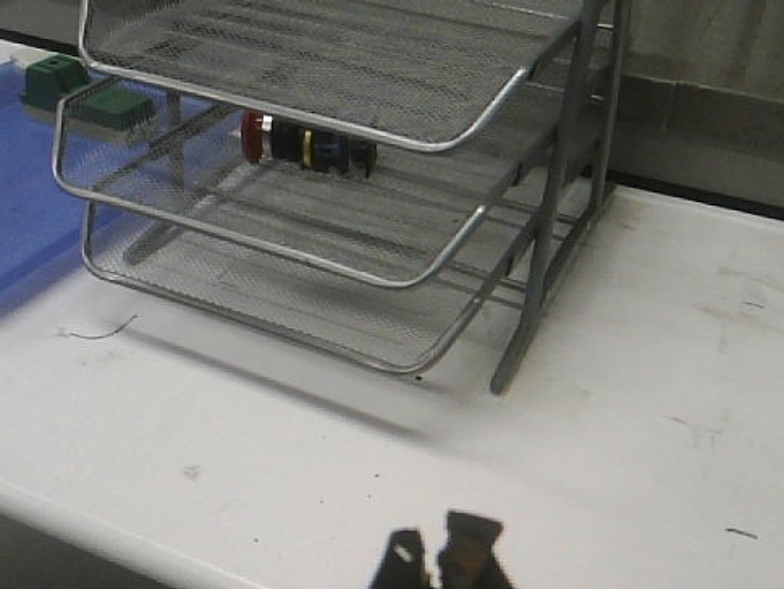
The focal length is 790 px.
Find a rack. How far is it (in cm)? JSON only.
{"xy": [474, 93], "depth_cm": 41.4}
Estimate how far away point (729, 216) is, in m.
0.657
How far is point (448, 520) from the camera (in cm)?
12.3
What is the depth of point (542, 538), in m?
0.403
